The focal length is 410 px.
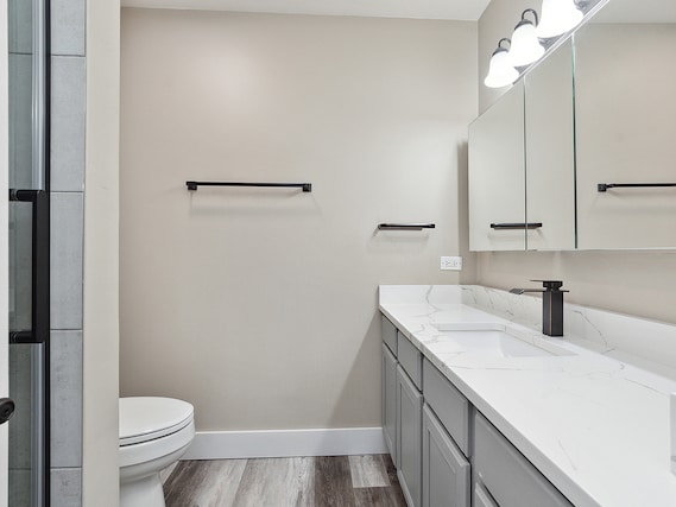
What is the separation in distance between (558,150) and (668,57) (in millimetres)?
455

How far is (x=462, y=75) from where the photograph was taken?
2.41 m

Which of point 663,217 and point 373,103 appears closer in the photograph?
point 663,217

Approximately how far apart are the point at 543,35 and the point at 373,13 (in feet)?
3.81

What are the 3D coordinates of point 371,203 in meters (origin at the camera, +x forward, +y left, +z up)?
(2.37, -0.19, 0.29)

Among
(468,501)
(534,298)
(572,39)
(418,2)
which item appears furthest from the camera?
(418,2)

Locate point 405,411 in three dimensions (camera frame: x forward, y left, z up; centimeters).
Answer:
(171, -28, -66)

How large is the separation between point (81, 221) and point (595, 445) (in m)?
1.16

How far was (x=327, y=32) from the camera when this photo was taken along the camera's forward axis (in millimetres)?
2372

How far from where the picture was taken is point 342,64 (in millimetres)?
2373

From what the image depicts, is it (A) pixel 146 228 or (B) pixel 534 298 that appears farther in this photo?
(A) pixel 146 228

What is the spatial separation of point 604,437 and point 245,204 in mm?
2018

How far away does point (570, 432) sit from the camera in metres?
0.68

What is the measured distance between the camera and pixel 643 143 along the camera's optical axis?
3.48 ft

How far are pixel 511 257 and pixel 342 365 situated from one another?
3.61 feet

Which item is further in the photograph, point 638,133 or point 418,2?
point 418,2

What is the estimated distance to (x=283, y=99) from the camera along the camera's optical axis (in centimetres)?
236

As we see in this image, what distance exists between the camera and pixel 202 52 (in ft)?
7.67

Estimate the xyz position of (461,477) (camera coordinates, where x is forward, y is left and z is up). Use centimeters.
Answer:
(99, -30, -54)

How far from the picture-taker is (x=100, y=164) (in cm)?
109

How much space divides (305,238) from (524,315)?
121cm

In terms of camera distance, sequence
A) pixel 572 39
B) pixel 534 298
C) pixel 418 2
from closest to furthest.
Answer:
pixel 572 39
pixel 534 298
pixel 418 2

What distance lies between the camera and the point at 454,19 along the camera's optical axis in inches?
94.7
